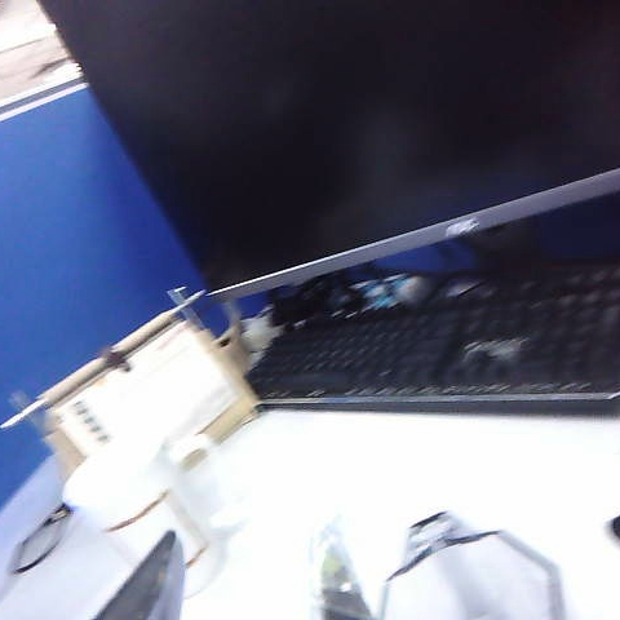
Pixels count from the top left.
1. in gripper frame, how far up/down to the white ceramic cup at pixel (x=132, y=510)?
The up/down offset of the white ceramic cup at pixel (x=132, y=510) from the tool axis, in the gripper frame, is 10.9 inches down.
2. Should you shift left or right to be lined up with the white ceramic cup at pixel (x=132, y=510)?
For the white ceramic cup at pixel (x=132, y=510), it's left.
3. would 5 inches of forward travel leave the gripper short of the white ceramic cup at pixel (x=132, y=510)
yes
